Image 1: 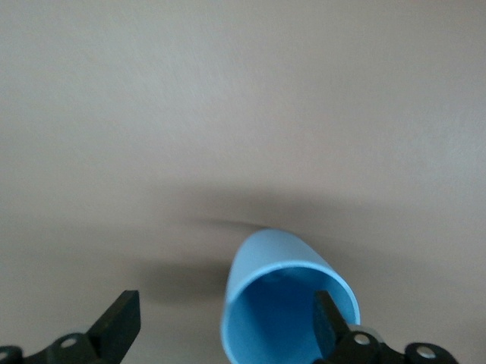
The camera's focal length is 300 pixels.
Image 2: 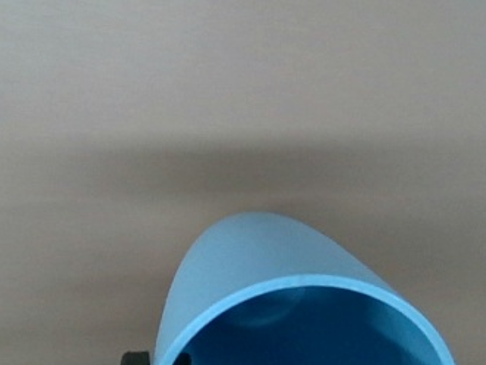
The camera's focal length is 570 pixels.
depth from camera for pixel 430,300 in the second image Maybe 350 millimetres.
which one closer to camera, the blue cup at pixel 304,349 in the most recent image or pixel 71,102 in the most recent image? It's the blue cup at pixel 304,349 in the most recent image.
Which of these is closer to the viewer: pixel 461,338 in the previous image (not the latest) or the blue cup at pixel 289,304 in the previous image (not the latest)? The blue cup at pixel 289,304 in the previous image (not the latest) is the nearer one.
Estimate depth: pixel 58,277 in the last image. I'd say 321 millimetres.
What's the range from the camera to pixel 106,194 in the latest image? It's 314 millimetres away.
